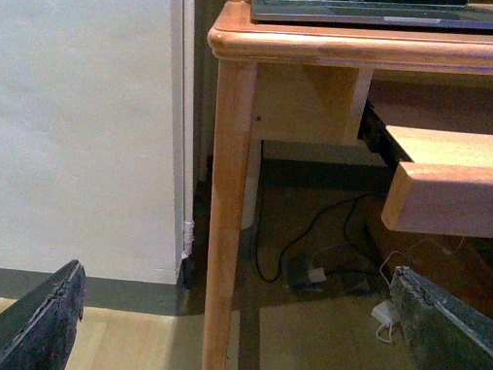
[request] Check whether the desk leg at (237, 75) sits less than 50 centimetres away from the jaw tips. (Y/N)
[reply] Y
